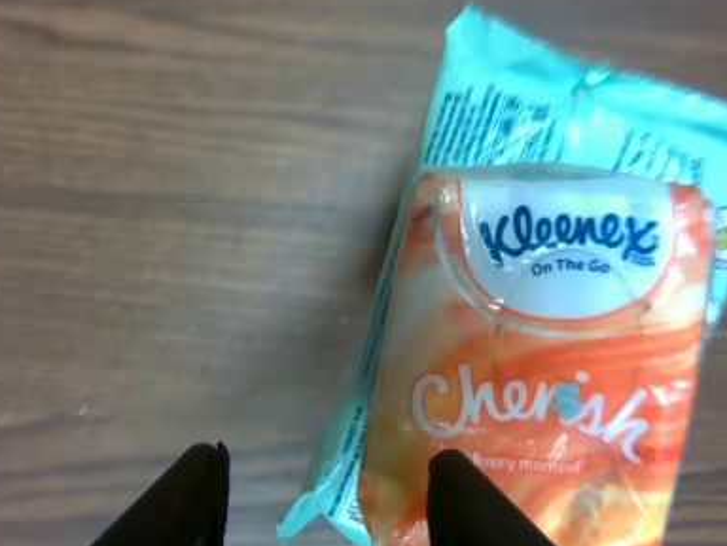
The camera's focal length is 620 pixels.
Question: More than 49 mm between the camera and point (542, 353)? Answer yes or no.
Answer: yes

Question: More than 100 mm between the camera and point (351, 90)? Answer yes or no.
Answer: yes

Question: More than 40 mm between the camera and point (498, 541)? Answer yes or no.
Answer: yes

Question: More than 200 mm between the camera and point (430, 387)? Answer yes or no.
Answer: no

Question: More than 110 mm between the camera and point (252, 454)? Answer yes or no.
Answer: yes

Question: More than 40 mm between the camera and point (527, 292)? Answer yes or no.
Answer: yes

